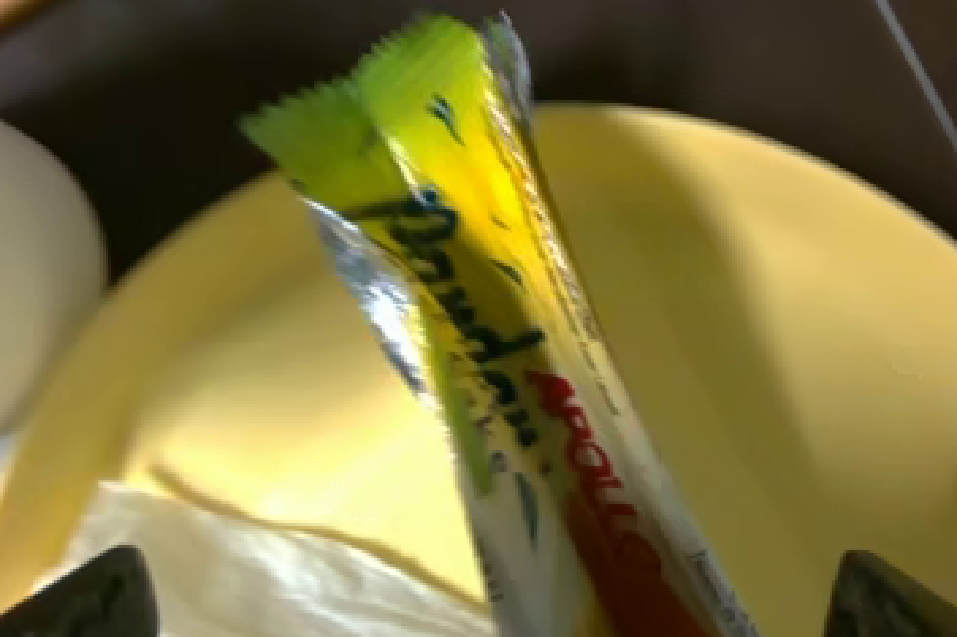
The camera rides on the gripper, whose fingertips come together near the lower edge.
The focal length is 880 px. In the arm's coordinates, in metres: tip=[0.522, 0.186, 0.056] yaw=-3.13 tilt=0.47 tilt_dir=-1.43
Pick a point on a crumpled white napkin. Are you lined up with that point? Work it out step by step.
Crumpled white napkin: at (286, 619)
Where the gripper would land: (484, 599)
Gap right in the picture ~ -0.037 m
Gap up in the picture ~ -0.017 m
Picture right, in the arm's axes = (cos(yaw), sin(yaw)) = (cos(-3.13), sin(-3.13)) = (-1.000, -0.012)
Picture up, in the arm's axes = (-sin(yaw), cos(yaw)) = (0.012, -1.000)
Move = gap right * picture right + gap up * picture up = -0.037 * (-1.000, -0.012) + (-0.017) * (0.012, -1.000) = (0.037, 0.017) m
Goal = tip + move = (0.522, 0.186) + (0.037, 0.017) = (0.559, 0.203) m
Length of the move = sqrt(0.037**2 + 0.017**2) = 0.041 m
Lined up (within 0.02 m)? 0.041 >= 0.02, so no
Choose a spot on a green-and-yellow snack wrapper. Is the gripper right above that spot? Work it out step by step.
Green-and-yellow snack wrapper: at (530, 445)
Where the gripper would land: (484, 599)
Gap right in the picture ~ 0.005 m
Gap up in the picture ~ 0.018 m
Picture right, in the arm's axes = (cos(yaw), sin(yaw)) = (cos(-3.13), sin(-3.13)) = (-1.000, -0.012)
Picture up, in the arm's axes = (-sin(yaw), cos(yaw)) = (0.012, -1.000)
Move = gap right * picture right + gap up * picture up = 0.005 * (-1.000, -0.012) + 0.018 * (0.012, -1.000) = (-0.005, -0.018) m
Goal = tip + move = (0.522, 0.186) + (-0.005, -0.018) = (0.517, 0.168) m
Length of the move = sqrt((-0.005)**2 + (-0.018)**2) = 0.019 m
Lined up (within 0.02 m)? 0.019 < 0.02, so yes
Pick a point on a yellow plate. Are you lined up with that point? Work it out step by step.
Yellow plate: at (868, 364)
Where the gripper would land: (484, 599)
Gap right in the picture ~ 0.059 m
Gap up in the picture ~ 0.027 m
Picture right, in the arm's axes = (cos(yaw), sin(yaw)) = (cos(-3.13), sin(-3.13)) = (-1.000, -0.012)
Picture up, in the arm's axes = (-sin(yaw), cos(yaw)) = (0.012, -1.000)
Move = gap right * picture right + gap up * picture up = 0.059 * (-1.000, -0.012) + 0.027 * (0.012, -1.000) = (-0.059, -0.028) m
Goal = tip + move = (0.522, 0.186) + (-0.059, -0.028) = (0.463, 0.158) m
Length of the move = sqrt((-0.059)**2 + (-0.028)**2) = 0.065 m
Lined up (within 0.02 m)? 0.065 >= 0.02, so no
